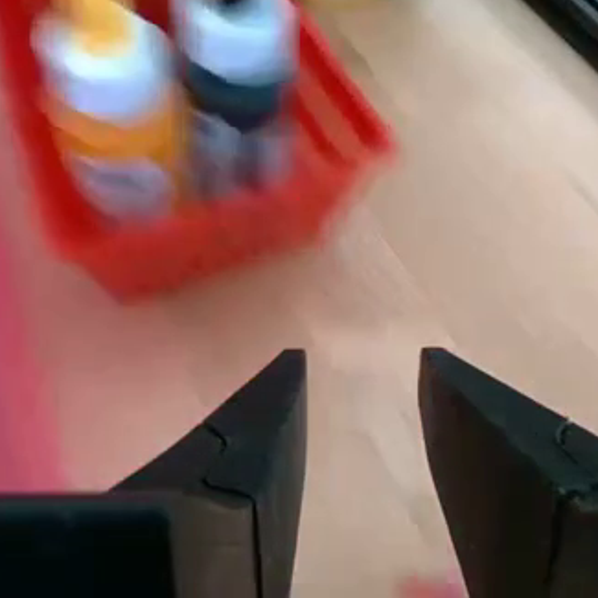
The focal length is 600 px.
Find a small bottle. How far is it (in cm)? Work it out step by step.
Location: (113, 100)
Opposite edges: (46, 89), (172, 63)
Span in pixels = √((172 − 46)² + (89 − 63)²) = 129 px
Actual span ≈ 3.4 cm
Depth = focal length × actual span / span in pixels = 600 × 3.4 / 129 = 15.8 cm
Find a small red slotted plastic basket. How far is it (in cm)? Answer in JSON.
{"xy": [142, 258], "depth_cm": 18.2}
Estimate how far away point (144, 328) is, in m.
0.217
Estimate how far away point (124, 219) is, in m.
0.183
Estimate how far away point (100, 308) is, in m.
0.219
